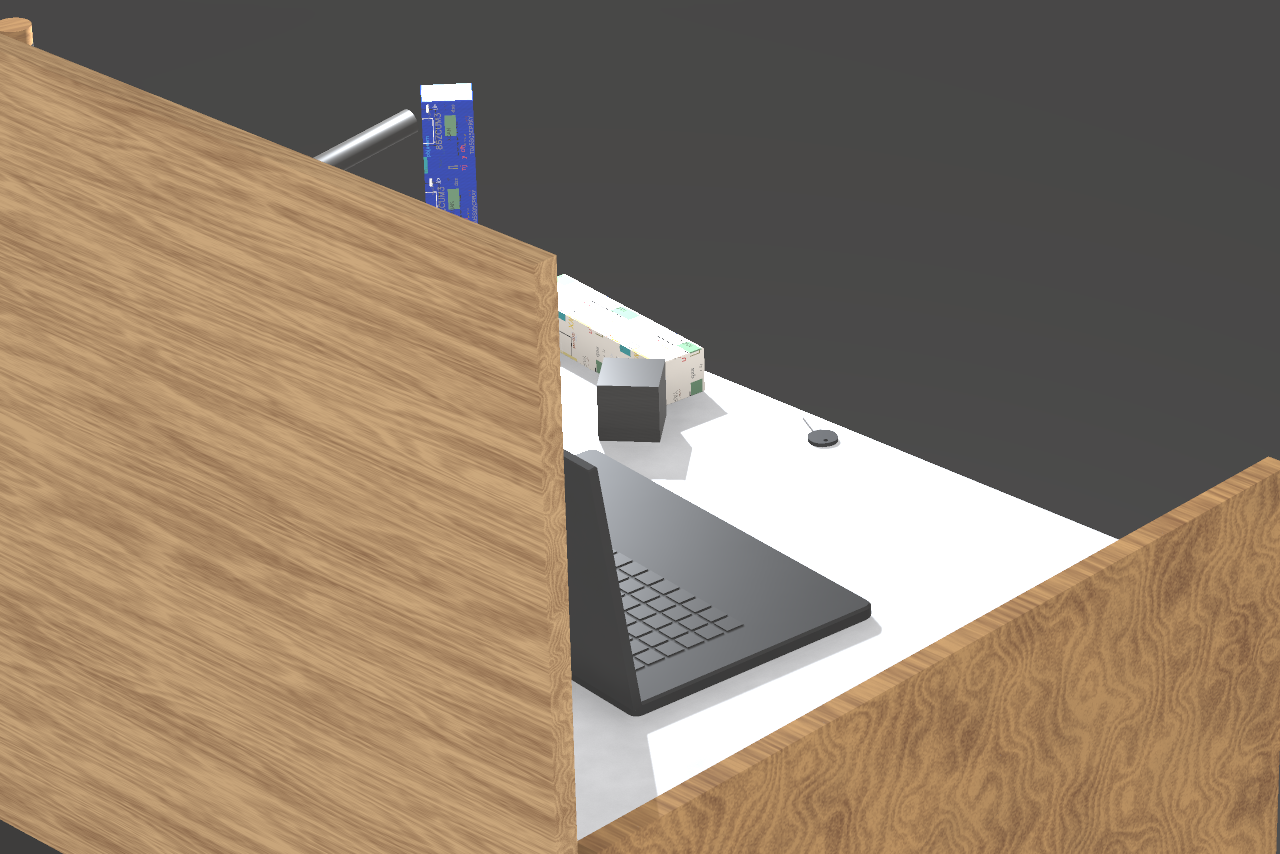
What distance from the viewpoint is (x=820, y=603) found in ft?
13.137

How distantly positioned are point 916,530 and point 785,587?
0.151 m

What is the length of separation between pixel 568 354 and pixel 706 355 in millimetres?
1687

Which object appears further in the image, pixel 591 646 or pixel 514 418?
pixel 591 646

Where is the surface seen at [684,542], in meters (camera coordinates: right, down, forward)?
(0.034, 0.089, 4.096)

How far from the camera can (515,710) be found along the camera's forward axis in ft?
11.313

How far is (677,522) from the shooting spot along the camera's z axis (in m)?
4.125

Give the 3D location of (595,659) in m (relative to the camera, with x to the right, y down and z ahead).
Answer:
(-0.033, 0.170, 3.886)

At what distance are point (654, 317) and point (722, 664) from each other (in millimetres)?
2280

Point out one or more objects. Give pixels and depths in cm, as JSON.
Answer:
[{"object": "block", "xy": [631, 400], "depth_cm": 425.8}]

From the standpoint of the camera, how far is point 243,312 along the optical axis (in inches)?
138.08

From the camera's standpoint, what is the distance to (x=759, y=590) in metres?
4.025

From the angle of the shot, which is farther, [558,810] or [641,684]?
[641,684]

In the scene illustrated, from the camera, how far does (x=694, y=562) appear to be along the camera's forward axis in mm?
4067

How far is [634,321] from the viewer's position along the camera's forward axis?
4380 mm

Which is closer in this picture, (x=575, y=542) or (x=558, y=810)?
(x=558, y=810)

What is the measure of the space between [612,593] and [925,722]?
9.99 inches

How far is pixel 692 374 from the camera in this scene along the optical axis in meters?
4.336
